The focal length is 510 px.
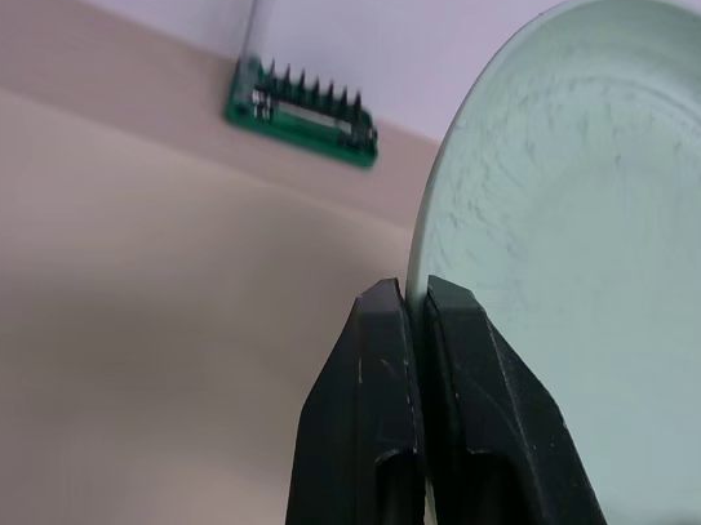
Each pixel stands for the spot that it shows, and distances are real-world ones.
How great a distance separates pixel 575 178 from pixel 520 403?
0.305 ft

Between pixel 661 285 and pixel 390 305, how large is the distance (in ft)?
0.355

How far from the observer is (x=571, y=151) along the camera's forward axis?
13.9cm

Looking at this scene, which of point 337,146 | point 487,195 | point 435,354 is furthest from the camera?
point 337,146

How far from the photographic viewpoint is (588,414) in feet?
0.422

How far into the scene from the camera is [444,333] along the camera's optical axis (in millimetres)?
75

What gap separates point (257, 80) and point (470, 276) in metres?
0.466

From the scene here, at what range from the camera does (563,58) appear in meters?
0.135

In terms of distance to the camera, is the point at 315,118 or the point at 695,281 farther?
the point at 315,118

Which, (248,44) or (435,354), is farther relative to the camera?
(248,44)

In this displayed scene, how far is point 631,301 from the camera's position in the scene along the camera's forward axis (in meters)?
0.141

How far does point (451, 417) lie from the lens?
64mm

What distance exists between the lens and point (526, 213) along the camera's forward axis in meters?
0.130

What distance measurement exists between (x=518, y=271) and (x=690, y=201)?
0.257 feet

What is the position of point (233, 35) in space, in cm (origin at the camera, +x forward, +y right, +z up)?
(55.1, -12.8, 24.9)

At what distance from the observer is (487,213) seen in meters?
0.124

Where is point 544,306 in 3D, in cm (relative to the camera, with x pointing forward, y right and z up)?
(12.8, 4.9, -1.1)

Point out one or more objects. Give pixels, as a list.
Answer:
- clear upright lid [261,4]
